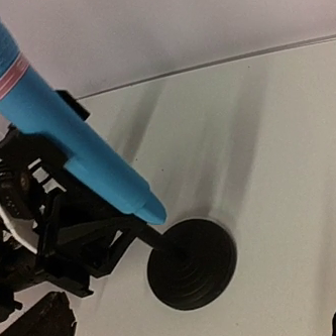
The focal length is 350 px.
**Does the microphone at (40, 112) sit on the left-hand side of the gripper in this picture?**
yep

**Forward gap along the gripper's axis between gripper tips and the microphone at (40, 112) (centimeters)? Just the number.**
11.6

